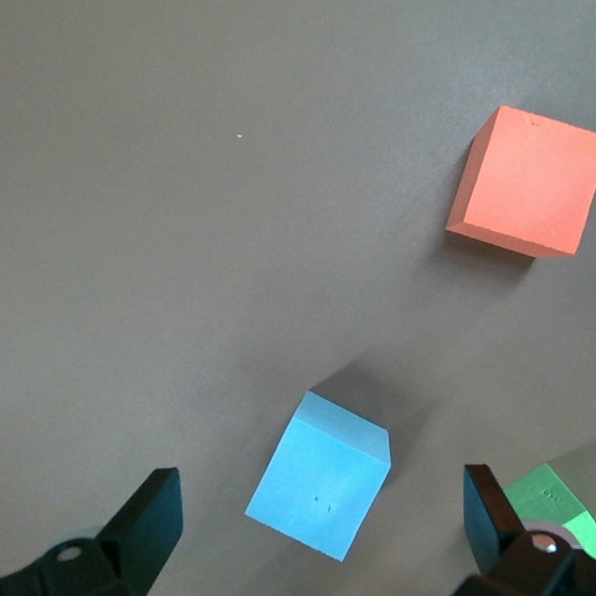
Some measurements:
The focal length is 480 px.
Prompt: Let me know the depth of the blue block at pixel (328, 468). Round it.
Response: 0.26 metres.

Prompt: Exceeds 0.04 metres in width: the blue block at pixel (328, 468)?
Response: Yes.

